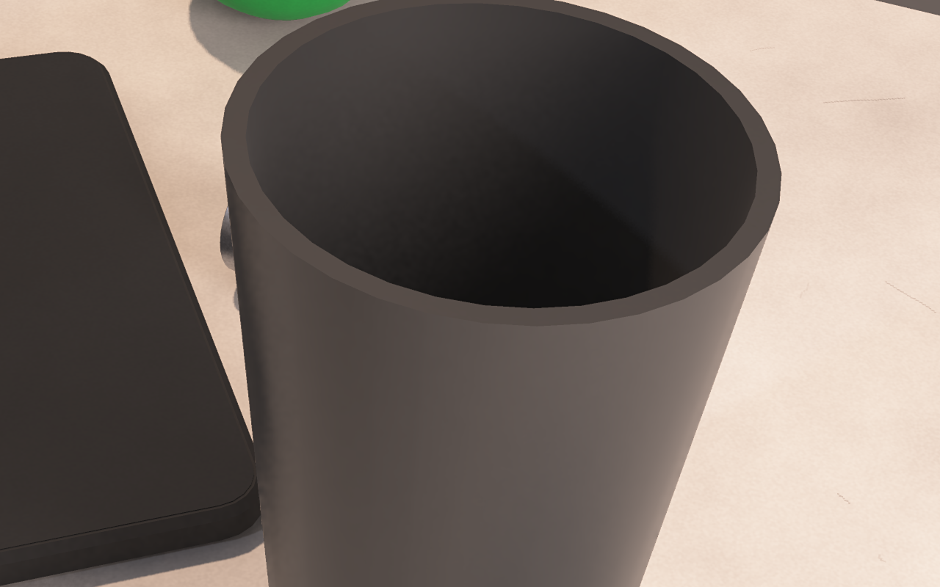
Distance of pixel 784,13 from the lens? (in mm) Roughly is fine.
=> 486mm or so.
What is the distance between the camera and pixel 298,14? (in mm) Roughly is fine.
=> Its depth is about 447mm.
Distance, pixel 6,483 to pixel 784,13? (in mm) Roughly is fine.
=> It comes to 244mm.
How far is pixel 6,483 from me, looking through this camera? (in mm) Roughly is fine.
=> About 330mm.
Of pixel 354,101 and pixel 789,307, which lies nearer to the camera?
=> Pretty sure it's pixel 354,101.
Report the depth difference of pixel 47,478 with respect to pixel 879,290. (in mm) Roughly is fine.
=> Roughly -72mm.
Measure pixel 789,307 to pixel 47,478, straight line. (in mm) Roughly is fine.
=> Roughly 156mm.
